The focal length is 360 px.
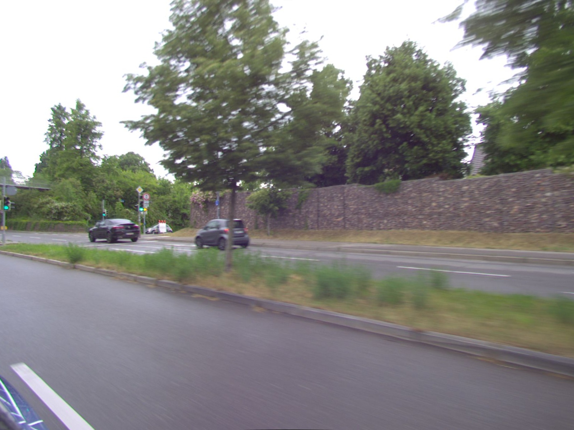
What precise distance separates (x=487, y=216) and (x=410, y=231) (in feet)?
13.1

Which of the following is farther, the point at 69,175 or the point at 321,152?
the point at 69,175

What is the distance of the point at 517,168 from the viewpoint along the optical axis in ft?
65.5

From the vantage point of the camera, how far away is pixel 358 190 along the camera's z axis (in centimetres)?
2265

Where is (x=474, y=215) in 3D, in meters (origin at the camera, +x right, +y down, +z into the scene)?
(9.60, 0.02, 18.26)

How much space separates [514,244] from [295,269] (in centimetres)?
1257

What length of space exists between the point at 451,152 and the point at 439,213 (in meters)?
4.83

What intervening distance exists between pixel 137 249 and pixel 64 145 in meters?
51.0

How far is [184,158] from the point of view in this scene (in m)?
7.64

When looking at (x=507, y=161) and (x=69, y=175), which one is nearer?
(x=507, y=161)

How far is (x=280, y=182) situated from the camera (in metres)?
8.38

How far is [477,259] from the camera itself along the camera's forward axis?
1250 centimetres

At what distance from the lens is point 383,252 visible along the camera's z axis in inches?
606

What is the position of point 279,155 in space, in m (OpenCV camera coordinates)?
(-0.17, -1.41, 8.65)

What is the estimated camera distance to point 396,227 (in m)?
20.9

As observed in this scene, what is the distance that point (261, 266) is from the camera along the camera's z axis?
961 centimetres

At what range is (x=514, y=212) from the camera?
55.9 ft

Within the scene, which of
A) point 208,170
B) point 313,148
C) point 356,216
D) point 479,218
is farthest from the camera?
point 356,216

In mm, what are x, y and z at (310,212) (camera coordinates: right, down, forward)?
(1609, -149, 24762)

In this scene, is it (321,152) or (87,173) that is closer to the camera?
(321,152)

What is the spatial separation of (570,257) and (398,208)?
9.71 m

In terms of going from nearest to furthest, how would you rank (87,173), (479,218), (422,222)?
1. (479,218)
2. (422,222)
3. (87,173)

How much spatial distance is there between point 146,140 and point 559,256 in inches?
548
